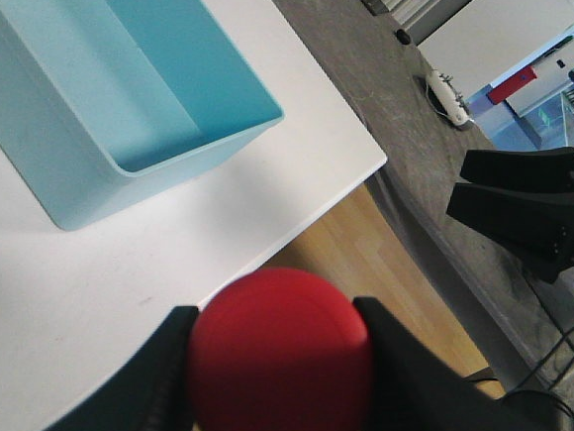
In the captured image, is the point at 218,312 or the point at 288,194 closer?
the point at 218,312

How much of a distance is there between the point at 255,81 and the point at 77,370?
316mm

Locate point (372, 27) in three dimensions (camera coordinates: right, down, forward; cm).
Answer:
(20.2, -44.3, 112.3)

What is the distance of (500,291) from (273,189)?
0.522 m

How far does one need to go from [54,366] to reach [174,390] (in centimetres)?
29.0

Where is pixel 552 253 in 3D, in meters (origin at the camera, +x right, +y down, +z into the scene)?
(0.166, 0.023, 0.308)

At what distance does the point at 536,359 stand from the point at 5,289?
818mm

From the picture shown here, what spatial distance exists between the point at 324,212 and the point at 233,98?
0.612 feet

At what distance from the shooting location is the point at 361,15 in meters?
1.121

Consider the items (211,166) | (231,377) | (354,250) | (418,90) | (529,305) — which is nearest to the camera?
(231,377)

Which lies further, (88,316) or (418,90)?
(418,90)

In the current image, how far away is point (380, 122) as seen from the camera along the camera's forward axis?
88.4cm

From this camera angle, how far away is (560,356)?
0.890 m

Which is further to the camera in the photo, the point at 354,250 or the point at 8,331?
the point at 354,250

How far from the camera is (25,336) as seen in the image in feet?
1.065

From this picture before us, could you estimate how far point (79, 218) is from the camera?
368mm

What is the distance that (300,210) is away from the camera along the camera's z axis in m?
0.584

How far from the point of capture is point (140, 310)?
1.271ft

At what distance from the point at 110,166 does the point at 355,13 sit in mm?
937

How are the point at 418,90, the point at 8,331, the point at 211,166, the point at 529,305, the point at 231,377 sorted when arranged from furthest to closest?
the point at 418,90 → the point at 529,305 → the point at 211,166 → the point at 8,331 → the point at 231,377

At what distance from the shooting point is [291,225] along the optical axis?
1.835ft

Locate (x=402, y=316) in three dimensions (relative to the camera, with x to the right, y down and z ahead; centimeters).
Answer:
(42.5, 37.0, 182.1)

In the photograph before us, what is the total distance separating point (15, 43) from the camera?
32.4 cm
